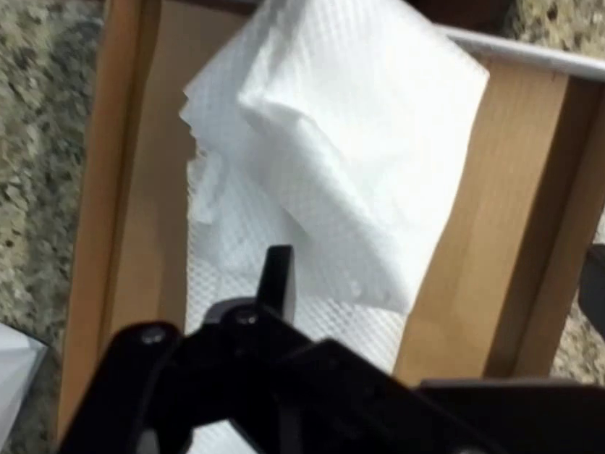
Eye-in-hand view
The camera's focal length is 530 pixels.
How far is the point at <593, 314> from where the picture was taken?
The camera is 0.15 m from the point at <593, 314>.
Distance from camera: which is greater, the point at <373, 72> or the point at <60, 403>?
Probably the point at <60, 403>.
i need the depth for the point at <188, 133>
It's about 0.37 m away.
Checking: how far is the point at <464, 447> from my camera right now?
0.07 m from the camera.
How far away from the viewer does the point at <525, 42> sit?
The point at <525, 42> sits about 0.35 m away.
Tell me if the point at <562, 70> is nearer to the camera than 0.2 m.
no
